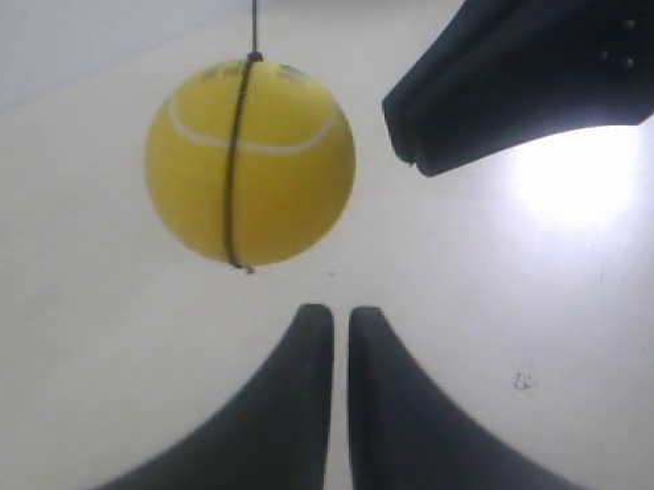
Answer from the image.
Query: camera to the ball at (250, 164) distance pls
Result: 12.9 centimeters
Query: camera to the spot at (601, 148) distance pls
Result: 53.0 centimeters
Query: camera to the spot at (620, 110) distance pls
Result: 16.8 centimeters
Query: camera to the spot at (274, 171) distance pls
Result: 13.1 centimeters
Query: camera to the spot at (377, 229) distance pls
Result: 43.1 centimeters
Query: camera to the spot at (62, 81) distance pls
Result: 62.5 centimeters
